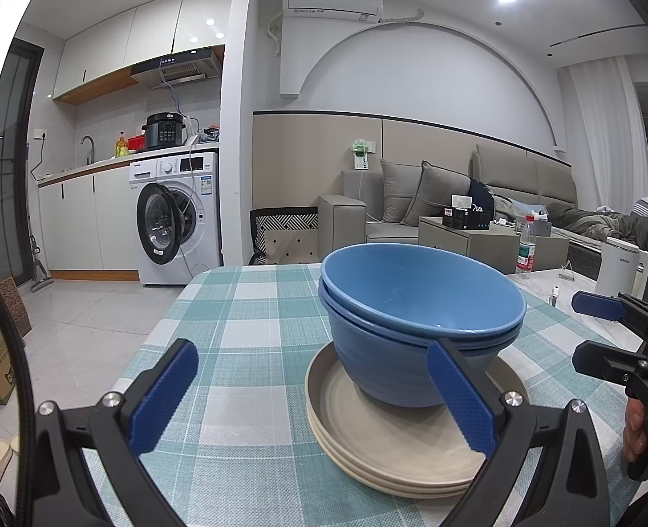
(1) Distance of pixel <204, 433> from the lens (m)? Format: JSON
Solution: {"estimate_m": 0.18}
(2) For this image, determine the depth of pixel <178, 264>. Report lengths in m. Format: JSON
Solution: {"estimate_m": 1.56}
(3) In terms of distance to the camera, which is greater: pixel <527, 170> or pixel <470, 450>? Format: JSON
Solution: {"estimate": "pixel <527, 170>"}
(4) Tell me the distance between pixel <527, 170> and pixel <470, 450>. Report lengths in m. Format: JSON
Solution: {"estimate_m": 3.06}
